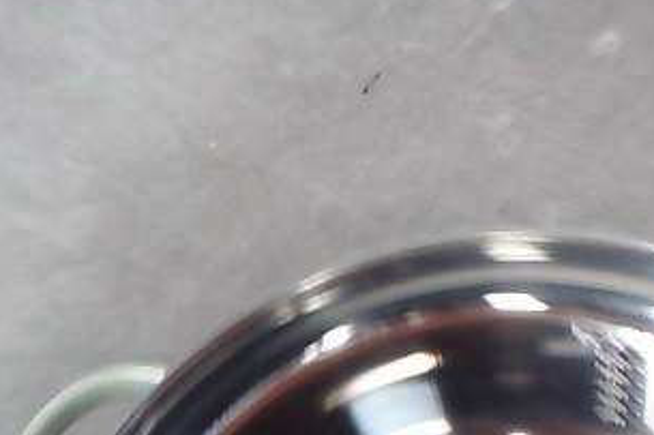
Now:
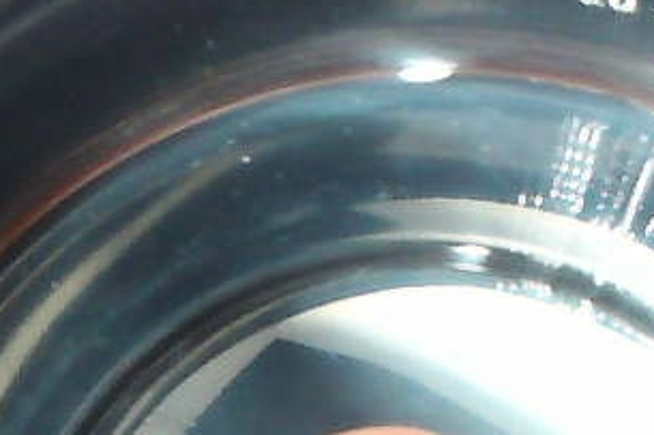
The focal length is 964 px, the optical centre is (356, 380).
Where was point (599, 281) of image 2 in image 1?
out of view
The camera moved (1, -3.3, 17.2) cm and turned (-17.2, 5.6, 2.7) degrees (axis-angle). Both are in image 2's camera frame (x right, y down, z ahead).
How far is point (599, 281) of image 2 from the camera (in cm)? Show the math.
Same point in image 1: out of view, so can't triangulate
Depth by eye ≈ 15.3 cm
